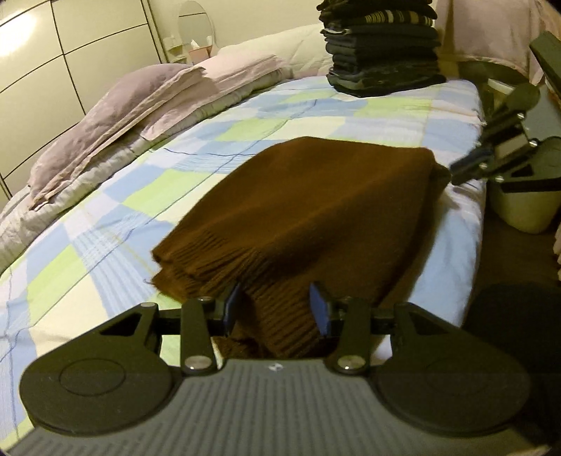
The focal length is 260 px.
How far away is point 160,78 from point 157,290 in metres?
0.778

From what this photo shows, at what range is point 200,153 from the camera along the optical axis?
565mm

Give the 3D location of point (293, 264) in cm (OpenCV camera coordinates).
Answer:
(1.1, 2.6, 16.4)

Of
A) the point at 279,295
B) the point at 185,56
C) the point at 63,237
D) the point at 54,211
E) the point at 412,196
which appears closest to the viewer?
the point at 279,295

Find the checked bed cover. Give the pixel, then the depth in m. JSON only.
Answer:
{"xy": [105, 218], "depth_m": 0.437}

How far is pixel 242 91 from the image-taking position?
3.007ft

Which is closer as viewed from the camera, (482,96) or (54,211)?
(54,211)

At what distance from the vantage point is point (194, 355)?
0.208ft

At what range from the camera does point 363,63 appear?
56.8 cm

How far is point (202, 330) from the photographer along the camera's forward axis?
0.077 meters

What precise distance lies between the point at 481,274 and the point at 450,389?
0.876 m

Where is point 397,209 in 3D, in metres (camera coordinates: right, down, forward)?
(0.093, -0.010, 0.184)

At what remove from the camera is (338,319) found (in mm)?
94

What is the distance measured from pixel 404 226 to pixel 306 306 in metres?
0.097

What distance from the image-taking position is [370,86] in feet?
1.929

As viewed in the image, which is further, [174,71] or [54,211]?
[174,71]

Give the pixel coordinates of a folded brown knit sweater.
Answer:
(316,210)

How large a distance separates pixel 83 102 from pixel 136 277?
6.787ft

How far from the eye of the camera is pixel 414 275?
0.171m
